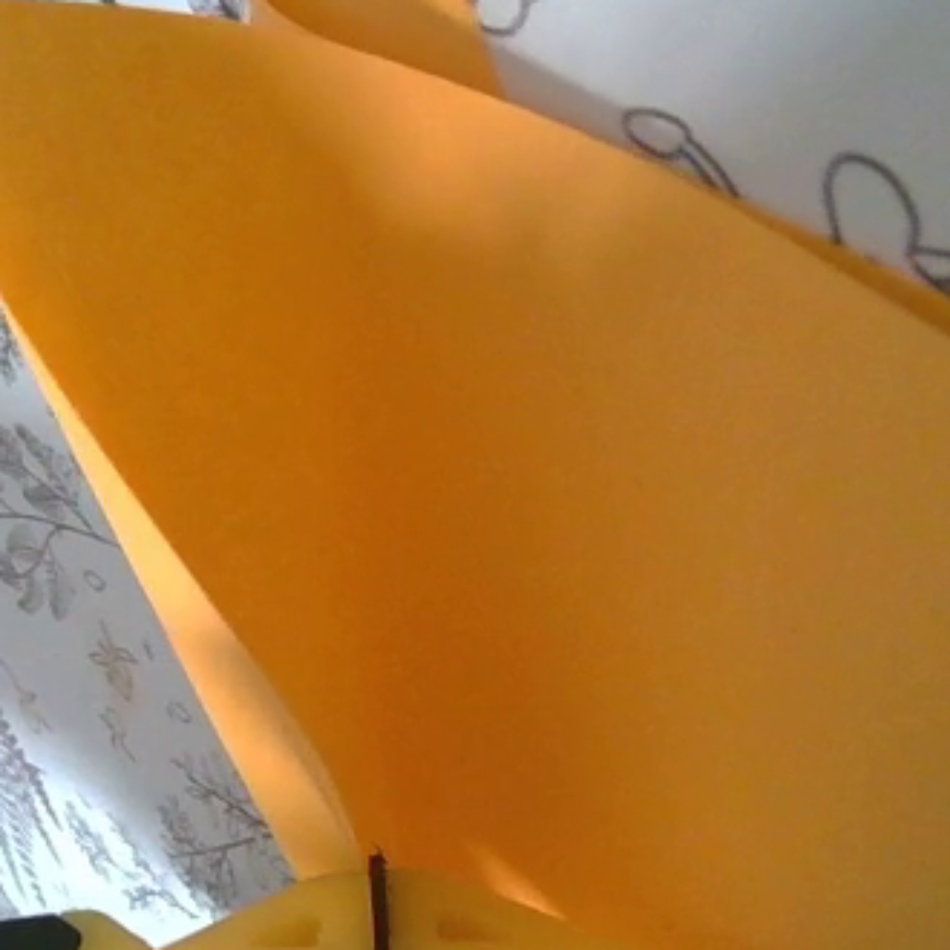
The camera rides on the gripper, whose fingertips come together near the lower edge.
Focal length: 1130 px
Operator: I need the offset from my fingertips to the orange paper sheet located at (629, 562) along my own left/right, up/down and forward/back axes. [cm] Round it. Just the number. Use signs: + is right and down and forward.
Robot: (2, -4, -1)
